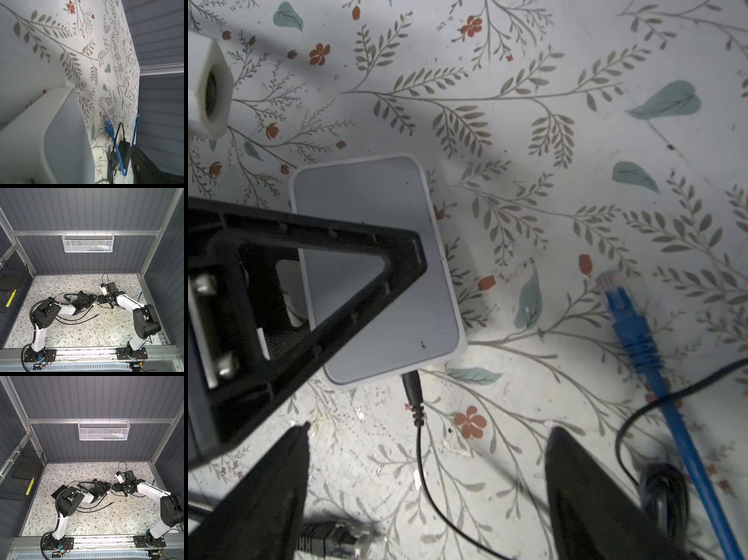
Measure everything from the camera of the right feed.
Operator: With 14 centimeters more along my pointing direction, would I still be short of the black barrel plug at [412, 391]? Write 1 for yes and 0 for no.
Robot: 0
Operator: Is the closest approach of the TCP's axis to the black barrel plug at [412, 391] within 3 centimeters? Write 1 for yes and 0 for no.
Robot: 0
